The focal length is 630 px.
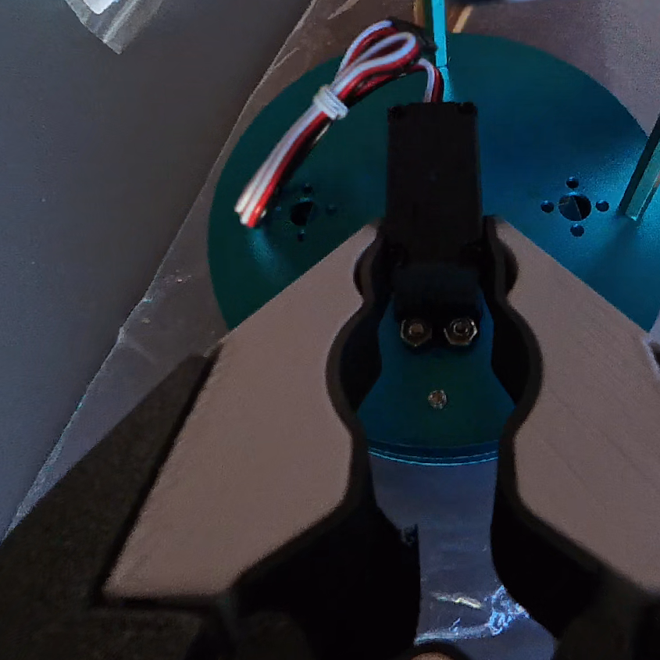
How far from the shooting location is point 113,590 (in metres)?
0.070

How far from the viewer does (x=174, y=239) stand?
0.224 m

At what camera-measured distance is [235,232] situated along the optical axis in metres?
0.165

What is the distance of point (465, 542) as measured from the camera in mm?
172

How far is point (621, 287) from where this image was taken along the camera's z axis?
14.1 cm

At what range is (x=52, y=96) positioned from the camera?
0.840ft
